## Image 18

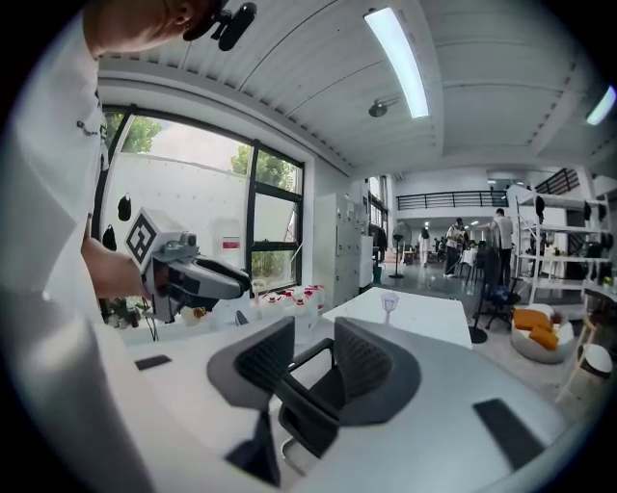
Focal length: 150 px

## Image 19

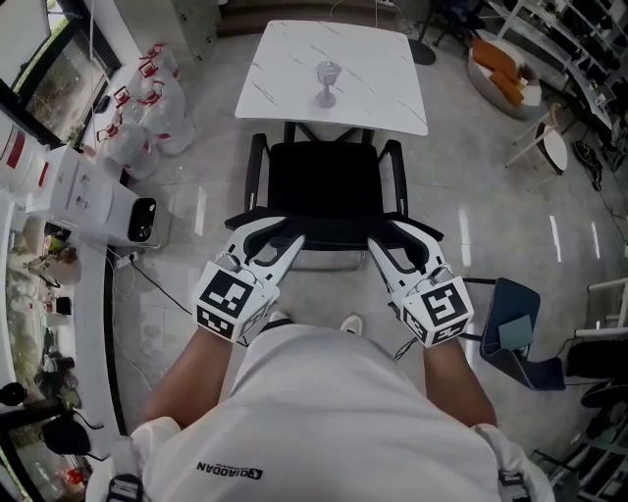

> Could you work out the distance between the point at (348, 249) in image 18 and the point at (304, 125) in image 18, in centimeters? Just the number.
206
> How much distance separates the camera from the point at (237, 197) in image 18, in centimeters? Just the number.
170
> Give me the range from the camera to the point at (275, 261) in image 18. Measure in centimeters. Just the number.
226
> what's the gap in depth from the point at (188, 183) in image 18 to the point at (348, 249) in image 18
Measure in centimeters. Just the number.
101
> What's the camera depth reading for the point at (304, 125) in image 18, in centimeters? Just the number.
184
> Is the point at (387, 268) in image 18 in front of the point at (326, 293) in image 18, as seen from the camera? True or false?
False.
